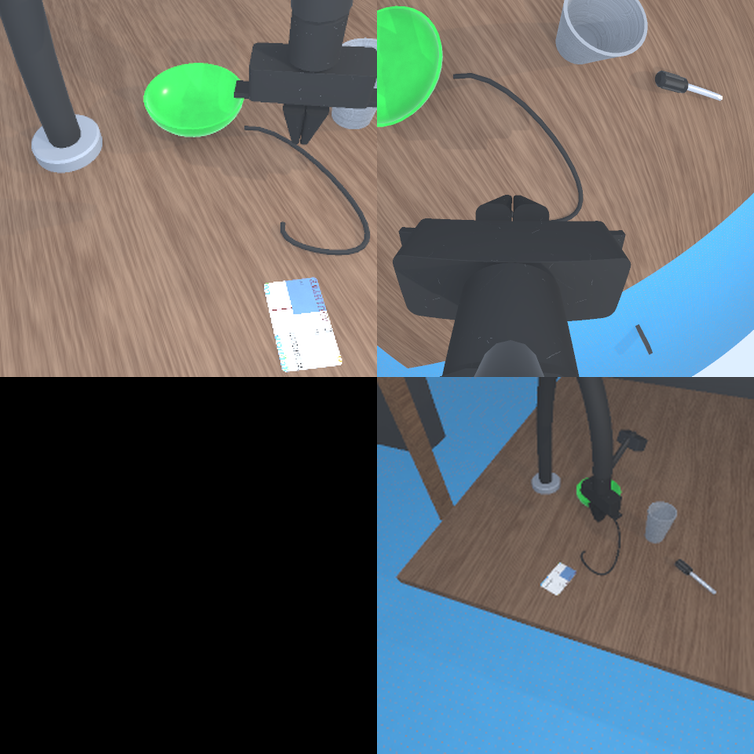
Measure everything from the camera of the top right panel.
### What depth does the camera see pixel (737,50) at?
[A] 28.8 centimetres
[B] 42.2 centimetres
A

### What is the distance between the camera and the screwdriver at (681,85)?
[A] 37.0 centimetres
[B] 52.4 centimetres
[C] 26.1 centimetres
C

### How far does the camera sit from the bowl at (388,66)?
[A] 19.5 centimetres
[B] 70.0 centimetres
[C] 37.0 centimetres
A

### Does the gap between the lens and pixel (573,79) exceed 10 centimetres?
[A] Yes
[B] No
A

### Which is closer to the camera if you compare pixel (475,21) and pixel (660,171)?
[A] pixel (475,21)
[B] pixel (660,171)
A

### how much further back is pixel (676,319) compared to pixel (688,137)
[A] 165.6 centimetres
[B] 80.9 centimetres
A

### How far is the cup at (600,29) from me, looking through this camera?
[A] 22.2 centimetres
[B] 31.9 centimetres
A

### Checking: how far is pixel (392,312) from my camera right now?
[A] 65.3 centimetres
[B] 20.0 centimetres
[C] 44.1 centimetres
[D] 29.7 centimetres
D

